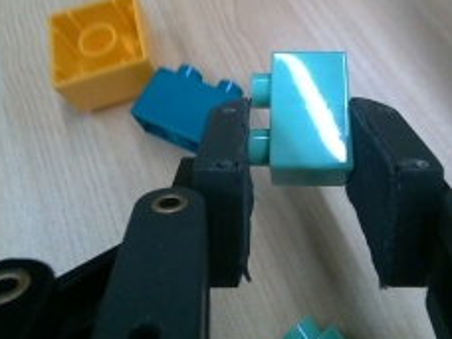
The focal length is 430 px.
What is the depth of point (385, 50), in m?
0.156
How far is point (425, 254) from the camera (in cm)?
7.5
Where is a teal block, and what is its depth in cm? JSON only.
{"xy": [304, 145], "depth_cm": 9.1}
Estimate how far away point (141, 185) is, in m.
0.142
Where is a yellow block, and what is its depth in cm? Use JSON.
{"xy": [104, 70], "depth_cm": 13.7}
